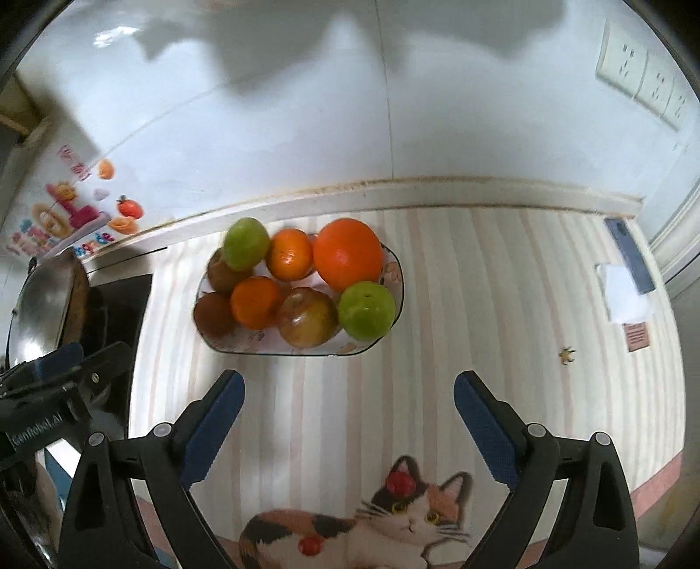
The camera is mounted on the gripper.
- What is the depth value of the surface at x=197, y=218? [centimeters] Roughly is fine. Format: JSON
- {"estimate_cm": 39}
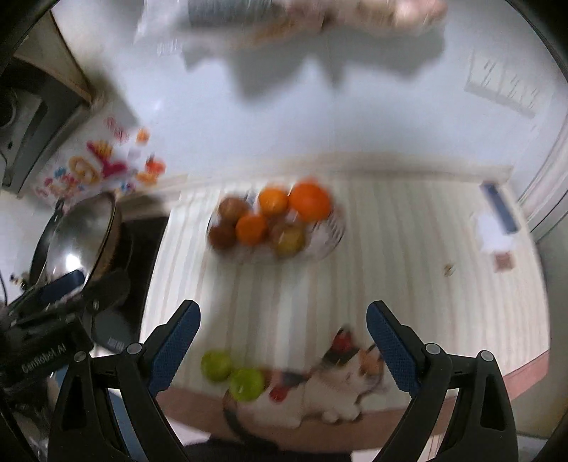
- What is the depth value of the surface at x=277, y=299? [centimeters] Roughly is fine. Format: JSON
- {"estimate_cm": 38}
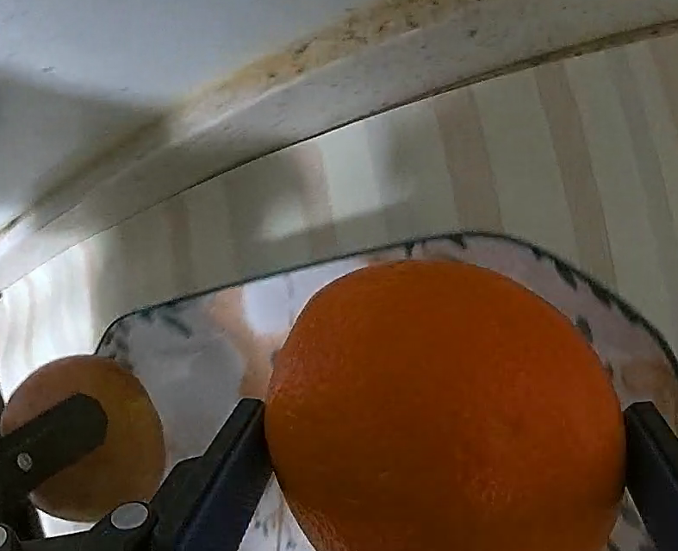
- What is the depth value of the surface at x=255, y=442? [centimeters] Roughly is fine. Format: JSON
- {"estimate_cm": 10}
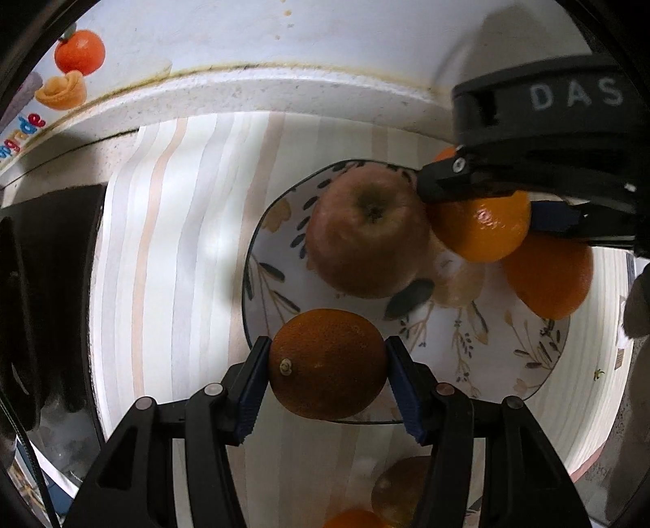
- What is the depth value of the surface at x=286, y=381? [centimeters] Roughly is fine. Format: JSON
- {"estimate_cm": 9}
